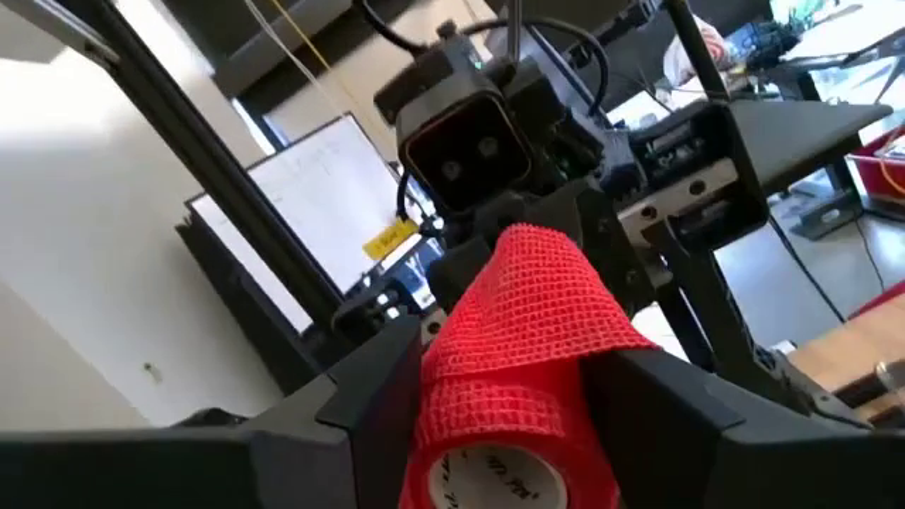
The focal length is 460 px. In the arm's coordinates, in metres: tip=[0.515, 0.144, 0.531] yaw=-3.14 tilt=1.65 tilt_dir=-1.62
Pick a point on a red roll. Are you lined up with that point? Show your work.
Red roll: at (516, 311)
Where the gripper would land if it went straight down: (504, 333)
Offset right in the picture ~ 0.006 m
Offset up in the picture ~ -0.006 m (measured parallel to the ground, though from here the point appears above the landing spot)
Picture right, in the arm's axes = (cos(yaw), sin(yaw)) = (cos(-3.14), sin(-3.14)) = (-1.000, -0.002)
Picture up, in the arm's axes = (-sin(yaw), cos(yaw)) = (0.002, -1.000)
Move = offset right * picture right + offset up * picture up = 0.006 * (-1.000, -0.002) + (-0.006) * (0.002, -1.000) = (-0.006, 0.006) m
Goal = tip + move = (0.515, 0.144) + (-0.006, 0.006) = (0.509, 0.150) m
Distance to move = sqrt((-0.006)**2 + 0.006**2) = 0.008 m
Lined up (within 0.02 m)? 0.008 < 0.02, so yes
